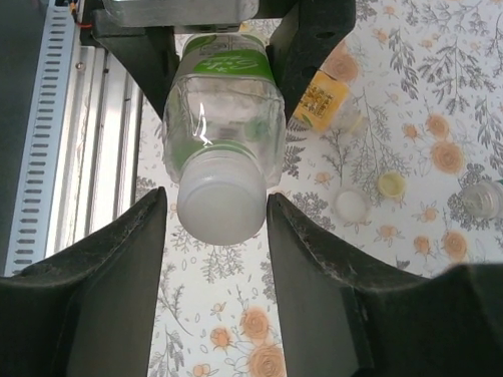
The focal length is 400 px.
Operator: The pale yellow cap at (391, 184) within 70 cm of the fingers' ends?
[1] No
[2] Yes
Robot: [2]
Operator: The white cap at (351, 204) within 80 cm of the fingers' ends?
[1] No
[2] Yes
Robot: [2]
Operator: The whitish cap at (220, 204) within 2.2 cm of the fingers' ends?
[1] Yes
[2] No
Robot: [1]
